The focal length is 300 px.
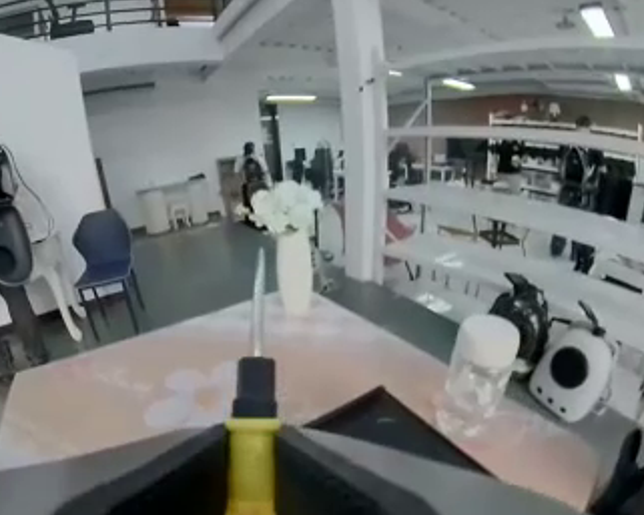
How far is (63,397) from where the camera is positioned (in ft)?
1.237

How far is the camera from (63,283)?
186.3cm

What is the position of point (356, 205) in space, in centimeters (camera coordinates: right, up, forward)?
(26.2, 39.4, 232.4)

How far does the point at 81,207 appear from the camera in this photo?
188.4 centimetres

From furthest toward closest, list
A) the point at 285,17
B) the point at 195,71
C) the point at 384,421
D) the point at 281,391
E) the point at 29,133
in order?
1. the point at 195,71
2. the point at 285,17
3. the point at 29,133
4. the point at 281,391
5. the point at 384,421

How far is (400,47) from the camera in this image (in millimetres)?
4186

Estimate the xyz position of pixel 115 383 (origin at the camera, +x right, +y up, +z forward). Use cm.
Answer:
(-36.3, -22.7, 43.2)

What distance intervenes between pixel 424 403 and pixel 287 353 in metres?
0.251

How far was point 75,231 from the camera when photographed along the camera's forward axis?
1813mm

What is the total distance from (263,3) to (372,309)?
3053 millimetres

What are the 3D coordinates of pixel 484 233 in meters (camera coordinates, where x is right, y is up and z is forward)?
(1.921, 0.296, 3.511)

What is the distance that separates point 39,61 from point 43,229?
1.313 m

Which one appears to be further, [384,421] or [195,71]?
[195,71]

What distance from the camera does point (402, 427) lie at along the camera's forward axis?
304mm

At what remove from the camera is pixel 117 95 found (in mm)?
3755

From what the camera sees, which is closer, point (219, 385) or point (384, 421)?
point (384, 421)

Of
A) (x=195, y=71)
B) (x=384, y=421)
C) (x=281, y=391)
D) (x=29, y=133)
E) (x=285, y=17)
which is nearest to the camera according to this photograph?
(x=384, y=421)

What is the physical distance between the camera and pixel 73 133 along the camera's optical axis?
1.738 meters

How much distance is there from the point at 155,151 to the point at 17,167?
122.78 inches

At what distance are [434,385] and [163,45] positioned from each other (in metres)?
4.358

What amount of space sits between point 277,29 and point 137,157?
9.741 ft

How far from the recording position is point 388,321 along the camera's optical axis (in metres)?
2.171

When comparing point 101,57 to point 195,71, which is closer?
point 101,57
